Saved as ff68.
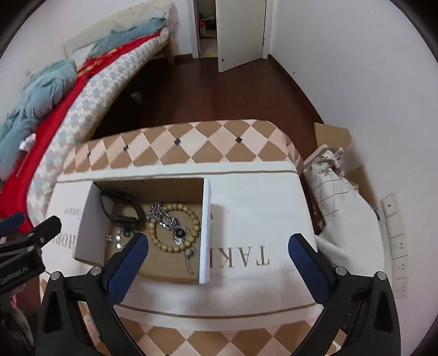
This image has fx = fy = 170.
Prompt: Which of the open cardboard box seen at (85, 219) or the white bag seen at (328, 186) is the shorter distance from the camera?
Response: The open cardboard box is nearer.

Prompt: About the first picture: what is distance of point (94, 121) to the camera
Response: It's about 19.0 inches away.

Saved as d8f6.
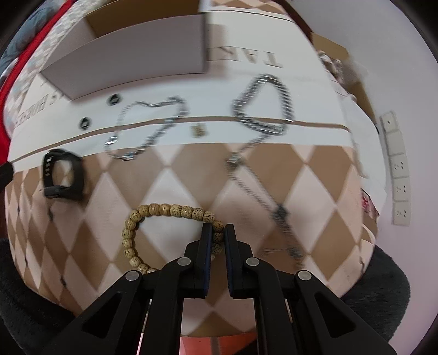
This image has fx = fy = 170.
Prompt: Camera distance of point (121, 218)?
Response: About 4.5 inches.

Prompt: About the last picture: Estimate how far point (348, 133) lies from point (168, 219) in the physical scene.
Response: The distance is about 7.5 inches.

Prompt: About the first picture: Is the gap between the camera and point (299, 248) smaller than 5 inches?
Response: yes

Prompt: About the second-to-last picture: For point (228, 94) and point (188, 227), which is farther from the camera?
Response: Point (228, 94) is further away.

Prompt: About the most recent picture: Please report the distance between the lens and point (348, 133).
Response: 5.2 inches.

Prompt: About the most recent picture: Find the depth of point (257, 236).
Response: The depth is 4.7 inches.

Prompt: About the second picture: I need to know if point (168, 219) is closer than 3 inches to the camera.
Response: no

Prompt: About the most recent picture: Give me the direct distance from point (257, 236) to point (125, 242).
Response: Best guess: 3.9 inches.

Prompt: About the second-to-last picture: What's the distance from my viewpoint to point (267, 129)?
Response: I'd estimate 13.3 inches.

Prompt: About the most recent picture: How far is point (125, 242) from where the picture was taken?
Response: About 4.3 inches from the camera.

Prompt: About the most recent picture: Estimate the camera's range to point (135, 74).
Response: That's 4.9 inches.

